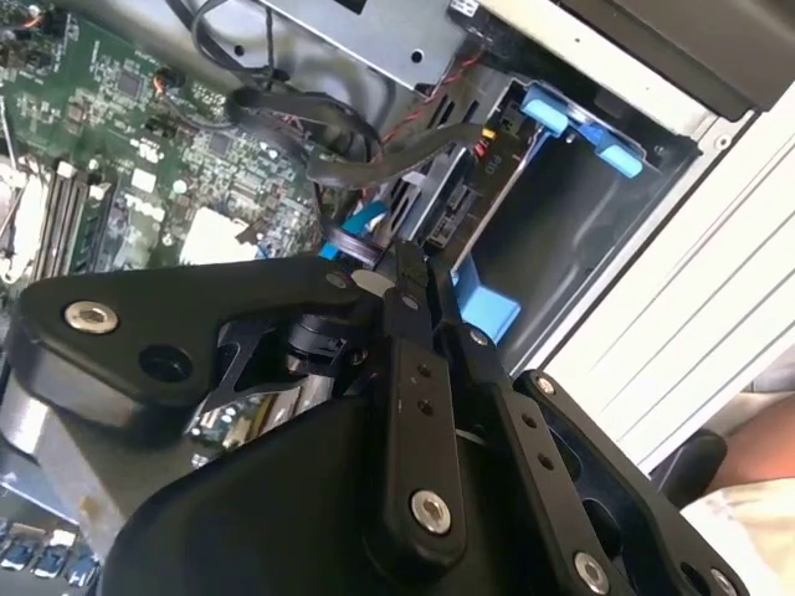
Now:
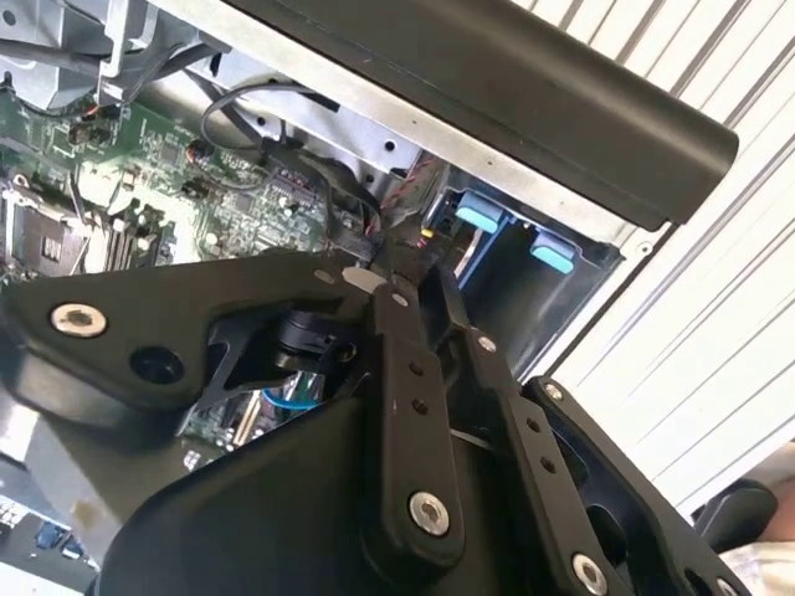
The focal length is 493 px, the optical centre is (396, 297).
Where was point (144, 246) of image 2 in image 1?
[98, 195]
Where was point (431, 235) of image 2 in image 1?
[492, 135]
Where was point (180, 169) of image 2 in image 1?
[142, 104]
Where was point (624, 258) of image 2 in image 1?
[700, 153]
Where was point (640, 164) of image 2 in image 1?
[733, 42]
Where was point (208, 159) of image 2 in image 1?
[176, 92]
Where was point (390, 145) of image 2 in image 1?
[417, 57]
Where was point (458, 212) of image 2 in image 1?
[526, 107]
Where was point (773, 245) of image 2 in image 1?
[750, 189]
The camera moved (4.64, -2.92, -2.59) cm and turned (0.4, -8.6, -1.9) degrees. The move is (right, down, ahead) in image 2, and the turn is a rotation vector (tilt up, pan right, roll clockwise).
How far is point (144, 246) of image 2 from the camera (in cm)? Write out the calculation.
Same point in image 1: (98, 195)
Lens distortion: small
Corrected for the turn = (98, 195) rotated by (-0.4, 8.6, 1.9) degrees = (195, 198)
Shift in x = 195 − 144 = 51 px
Pixels from centre = 195 − 396 = -201 px
Depth = (focal length × move right − pixels from centre × move ahead) ÷ shift = (493 × 4.64 − (-201) × (-2.59)) ÷ 51 = (2287.52 − 520.59) ÷ 51 = 1766.93 ÷ 51 = 34.6 cm
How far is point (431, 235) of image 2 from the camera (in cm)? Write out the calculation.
Same point in image 1: (492, 135)
Lens distortion: small
Corrected for the turn = (492, 135) rotated by (-0.4, 8.6, 1.9) degrees = (577, 137)
Shift in x = 577 − 431 = 146 px
Pixels from centre = 577 − 396 = 181 px
Depth = (focal length × move right − pixels from centre × move ahead) ÷ shift = (493 × 4.64 − 181 × (-2.59)) ÷ 146 = (2287.52 − (-468.79)) ÷ 146 = 2756.31 ÷ 146 = 18.9 cm
